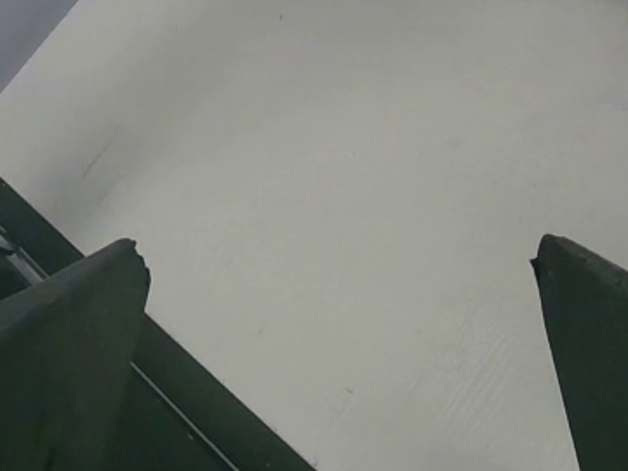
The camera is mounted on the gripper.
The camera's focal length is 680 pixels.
the point at (91, 360) depth from viewpoint:
12.3 cm.
the point at (312, 219) / the point at (115, 211) distance:
19.7 cm.
the point at (115, 211) depth value:
59.7 cm.
the point at (458, 218) z distance from camera:
44.5 cm.
